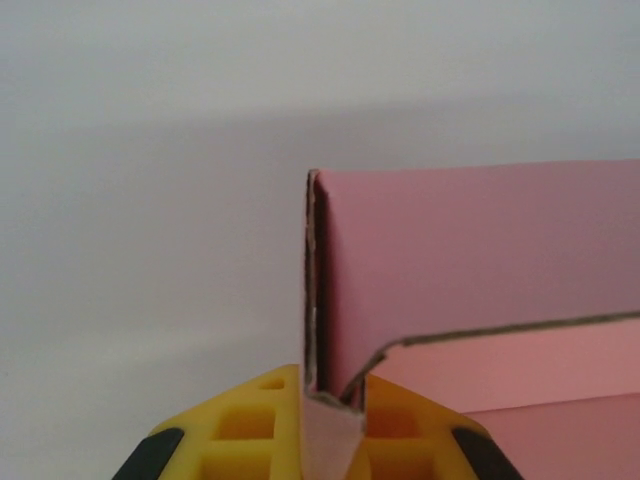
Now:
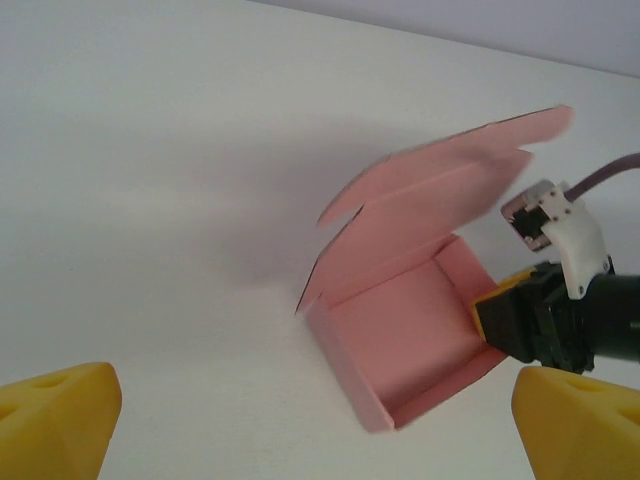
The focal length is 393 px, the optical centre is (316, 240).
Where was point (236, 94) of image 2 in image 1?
[189, 75]
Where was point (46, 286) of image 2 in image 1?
out of view
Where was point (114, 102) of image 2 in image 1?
[31, 131]
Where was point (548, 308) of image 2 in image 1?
moved
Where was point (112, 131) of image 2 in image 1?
[34, 174]
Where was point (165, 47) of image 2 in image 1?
[85, 29]
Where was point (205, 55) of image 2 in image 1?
[140, 26]
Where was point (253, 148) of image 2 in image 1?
[220, 152]
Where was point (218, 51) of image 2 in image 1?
[157, 15]
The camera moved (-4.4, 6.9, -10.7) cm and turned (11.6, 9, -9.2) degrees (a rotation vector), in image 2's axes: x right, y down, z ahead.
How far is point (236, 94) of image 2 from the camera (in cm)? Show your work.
In image 1: (189, 75)
Lens distortion: small
Corrected for the turn = (189, 75) rotated by (-11.6, -9, 9.2) degrees = (150, 133)
Shift in x = 150 − 236 = -86 px
Pixels from centre = 150 − 316 = -166 px
Depth = (focal length × move right − pixels from centre × move ahead) ÷ shift = (393 × (-4.4) − (-166) × (-10.7)) ÷ (-86) = (-1729.2 − 1776.2) ÷ (-86) = -3505.4 ÷ (-86) = 40.8 cm
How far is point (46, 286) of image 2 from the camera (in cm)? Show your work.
In image 1: out of view, so can't triangulate
Depth by eye ≈ 27.1 cm
